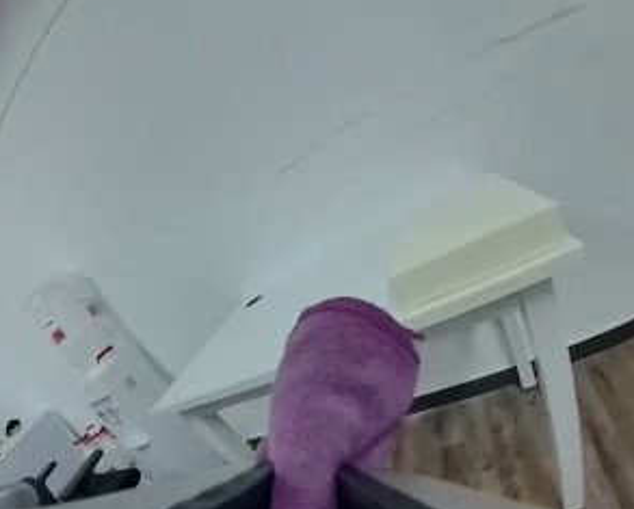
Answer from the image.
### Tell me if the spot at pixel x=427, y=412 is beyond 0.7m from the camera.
yes

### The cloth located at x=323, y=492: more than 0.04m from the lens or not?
yes

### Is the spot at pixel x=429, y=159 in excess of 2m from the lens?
no

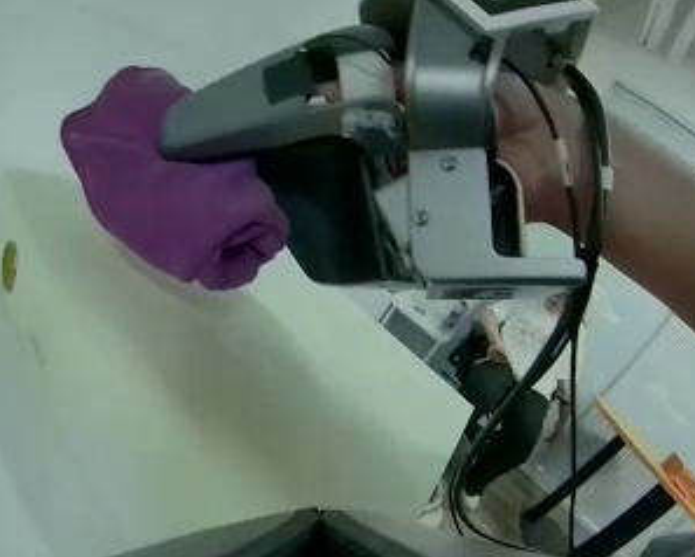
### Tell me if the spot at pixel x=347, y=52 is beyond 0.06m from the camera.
yes

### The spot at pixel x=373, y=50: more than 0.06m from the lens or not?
yes

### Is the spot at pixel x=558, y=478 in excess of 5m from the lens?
no

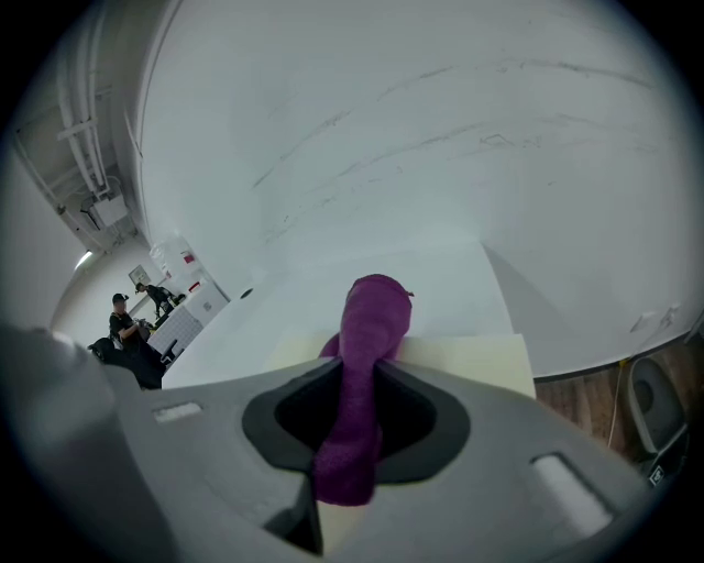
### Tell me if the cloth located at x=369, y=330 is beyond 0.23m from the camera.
no

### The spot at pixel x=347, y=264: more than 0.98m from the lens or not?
no

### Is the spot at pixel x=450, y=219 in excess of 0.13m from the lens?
yes

